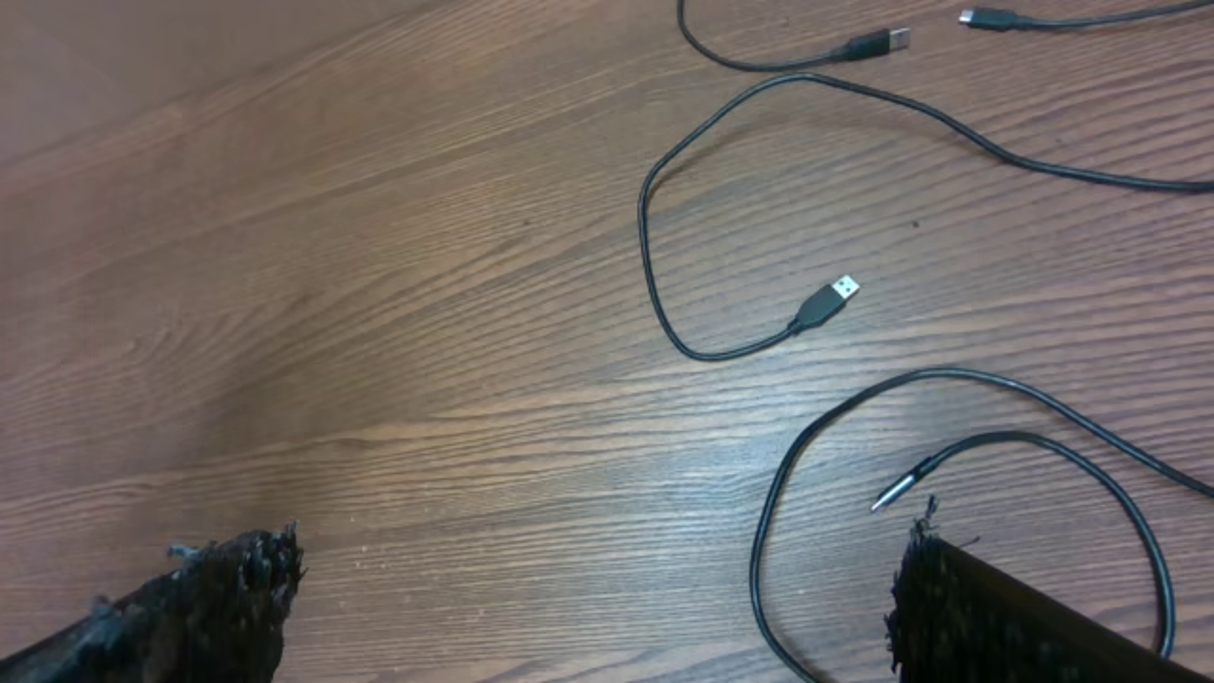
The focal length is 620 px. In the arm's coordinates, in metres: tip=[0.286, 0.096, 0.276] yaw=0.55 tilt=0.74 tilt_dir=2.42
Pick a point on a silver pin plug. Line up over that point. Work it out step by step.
Silver pin plug: at (901, 486)
Spot straight below the gripper: (731, 525)
Error right in the picture ≈ 0.092 m
Error up in the picture ≈ 0.021 m
Picture right, in the arm's axes = (cos(yaw), sin(yaw)) = (cos(0.55), sin(0.55)) = (0.853, 0.523)
Picture up, in the arm's axes = (-sin(yaw), cos(yaw)) = (-0.523, 0.853)
Move = error right · picture right + error up · picture up = 0.092 · (0.853, 0.523) + 0.021 · (-0.523, 0.853) = (0.067, 0.066) m
New position = tip + move = (0.286, 0.096) + (0.067, 0.066) = (0.353, 0.162) m
Distance to move = √(0.067² + 0.066²) = 0.094 m
Already lined up (within 0.02 m)? 0.094 ≥ 0.02, so no
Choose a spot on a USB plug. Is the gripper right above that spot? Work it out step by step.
USB plug: at (829, 300)
Spot straight below the gripper: (731, 525)
Error right in the picture ≈ 0.066 m
Error up in the picture ≈ 0.130 m
Picture right, in the arm's axes = (cos(yaw), sin(yaw)) = (cos(0.55), sin(0.55)) = (0.853, 0.523)
Picture up, in the arm's axes = (-sin(yaw), cos(yaw)) = (-0.523, 0.853)
Move = error right · picture right + error up · picture up = 0.066 · (0.853, 0.523) + 0.130 · (-0.523, 0.853) = (-0.012, 0.145) m
New position = tip + move = (0.286, 0.096) + (-0.012, 0.145) = (0.274, 0.241) m
Distance to move = √((-0.012)² + 0.145²) = 0.145 m
Lined up (within 0.02 m)? 0.145 ≥ 0.02, so no
